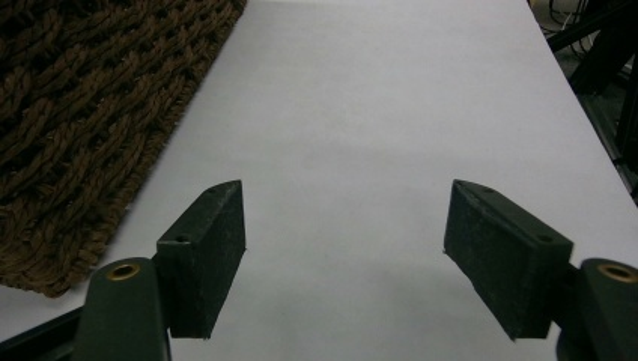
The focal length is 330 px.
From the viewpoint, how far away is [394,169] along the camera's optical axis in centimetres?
16.3

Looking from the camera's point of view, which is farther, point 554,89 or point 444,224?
point 554,89

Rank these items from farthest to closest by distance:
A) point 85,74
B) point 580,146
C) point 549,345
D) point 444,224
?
point 580,146 > point 444,224 > point 85,74 > point 549,345

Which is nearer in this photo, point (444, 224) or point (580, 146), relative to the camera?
point (444, 224)

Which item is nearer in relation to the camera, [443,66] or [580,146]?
[580,146]

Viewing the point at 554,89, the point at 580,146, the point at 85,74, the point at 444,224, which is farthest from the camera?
the point at 554,89

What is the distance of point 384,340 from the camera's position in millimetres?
115

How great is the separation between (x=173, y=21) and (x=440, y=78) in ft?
0.52

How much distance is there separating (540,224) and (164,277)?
80mm

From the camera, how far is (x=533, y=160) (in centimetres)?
16.4

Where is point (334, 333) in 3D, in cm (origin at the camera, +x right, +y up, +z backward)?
(0.6, -5.5, -11.7)

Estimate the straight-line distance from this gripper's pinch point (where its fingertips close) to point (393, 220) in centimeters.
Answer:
4.2

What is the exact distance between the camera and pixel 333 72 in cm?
21.6

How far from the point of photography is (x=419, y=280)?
128 millimetres

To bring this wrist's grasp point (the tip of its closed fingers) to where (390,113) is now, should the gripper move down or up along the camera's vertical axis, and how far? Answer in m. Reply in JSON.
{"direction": "up", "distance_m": 0.045}

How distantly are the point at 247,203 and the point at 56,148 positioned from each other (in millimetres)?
74

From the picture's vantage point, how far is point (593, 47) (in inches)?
39.64

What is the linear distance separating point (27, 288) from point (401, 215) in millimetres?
146

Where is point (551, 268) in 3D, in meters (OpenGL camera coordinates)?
(0.046, -0.018, -0.064)

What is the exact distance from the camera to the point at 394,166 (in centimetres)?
16.5

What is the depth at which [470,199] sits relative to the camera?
85 mm

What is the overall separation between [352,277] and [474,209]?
6.2 centimetres

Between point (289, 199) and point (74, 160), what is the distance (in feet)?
0.28

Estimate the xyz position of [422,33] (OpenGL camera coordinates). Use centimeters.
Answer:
(7.8, 11.0, -24.4)

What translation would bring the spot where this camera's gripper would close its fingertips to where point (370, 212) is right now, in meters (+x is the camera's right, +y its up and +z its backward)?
(0.015, -0.008, -0.036)

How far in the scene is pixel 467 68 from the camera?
215 mm

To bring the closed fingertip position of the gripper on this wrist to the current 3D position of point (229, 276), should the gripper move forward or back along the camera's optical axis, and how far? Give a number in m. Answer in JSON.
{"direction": "back", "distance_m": 0.025}
